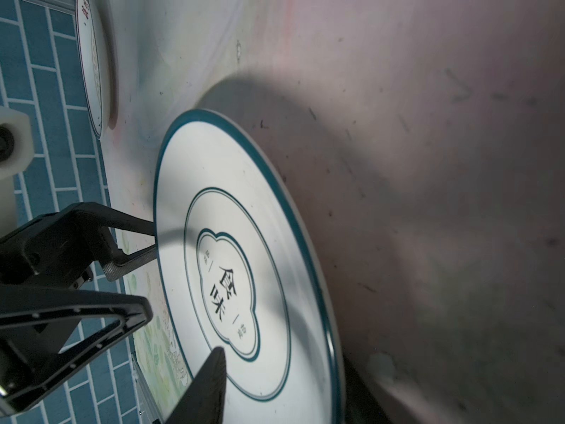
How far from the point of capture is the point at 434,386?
0.070m

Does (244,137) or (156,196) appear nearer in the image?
(244,137)

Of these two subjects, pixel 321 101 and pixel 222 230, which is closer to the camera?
pixel 321 101

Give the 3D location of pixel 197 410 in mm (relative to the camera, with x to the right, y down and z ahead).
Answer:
(-23, 50, 61)

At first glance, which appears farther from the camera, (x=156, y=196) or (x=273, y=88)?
(x=156, y=196)

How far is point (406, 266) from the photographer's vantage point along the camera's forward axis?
71 millimetres

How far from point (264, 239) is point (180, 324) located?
137 millimetres

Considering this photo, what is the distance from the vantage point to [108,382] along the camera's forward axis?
20.89 inches

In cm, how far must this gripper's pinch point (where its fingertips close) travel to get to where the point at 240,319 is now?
3.9

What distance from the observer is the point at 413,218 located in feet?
0.224

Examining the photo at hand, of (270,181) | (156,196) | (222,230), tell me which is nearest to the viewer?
(270,181)

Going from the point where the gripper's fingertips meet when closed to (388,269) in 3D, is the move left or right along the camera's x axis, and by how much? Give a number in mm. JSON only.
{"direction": "right", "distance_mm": 38}

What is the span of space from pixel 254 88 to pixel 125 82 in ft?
0.815

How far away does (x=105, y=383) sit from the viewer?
20.73 inches

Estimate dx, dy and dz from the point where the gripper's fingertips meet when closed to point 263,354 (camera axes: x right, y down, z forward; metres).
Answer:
(-0.004, 0.012, 0.021)

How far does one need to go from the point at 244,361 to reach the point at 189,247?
0.076 metres

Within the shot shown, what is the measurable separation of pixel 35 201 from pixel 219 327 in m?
0.546

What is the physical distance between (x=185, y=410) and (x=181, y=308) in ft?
0.444

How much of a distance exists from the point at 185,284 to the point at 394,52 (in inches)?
6.81

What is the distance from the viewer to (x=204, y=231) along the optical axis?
0.141 meters

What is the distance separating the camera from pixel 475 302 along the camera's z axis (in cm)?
6.1

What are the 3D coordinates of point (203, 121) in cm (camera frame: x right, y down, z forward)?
(-3.4, -3.6, 10.0)

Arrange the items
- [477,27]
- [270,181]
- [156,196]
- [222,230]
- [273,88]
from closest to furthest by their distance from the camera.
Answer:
[477,27] < [270,181] < [273,88] < [222,230] < [156,196]

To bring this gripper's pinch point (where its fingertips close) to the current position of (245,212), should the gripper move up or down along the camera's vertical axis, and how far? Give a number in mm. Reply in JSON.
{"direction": "up", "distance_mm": 53}

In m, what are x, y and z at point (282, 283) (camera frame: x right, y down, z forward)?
(0.000, 0.027, 0.094)

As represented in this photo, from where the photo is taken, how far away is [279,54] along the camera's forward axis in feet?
0.306

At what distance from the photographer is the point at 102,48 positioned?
274 mm
